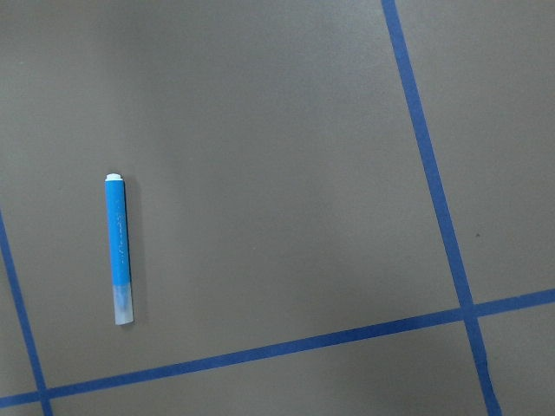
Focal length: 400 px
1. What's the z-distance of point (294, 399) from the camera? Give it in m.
Point (294, 399) is at a depth of 0.338 m.
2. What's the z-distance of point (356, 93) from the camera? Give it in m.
Point (356, 93) is at a depth of 0.325 m.
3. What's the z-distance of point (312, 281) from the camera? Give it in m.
Point (312, 281) is at a depth of 0.334 m.
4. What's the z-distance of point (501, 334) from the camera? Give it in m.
Point (501, 334) is at a depth of 0.308 m.
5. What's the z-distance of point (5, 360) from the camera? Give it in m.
Point (5, 360) is at a depth of 0.390 m.
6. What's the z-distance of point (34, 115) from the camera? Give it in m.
Point (34, 115) is at a depth of 0.380 m.
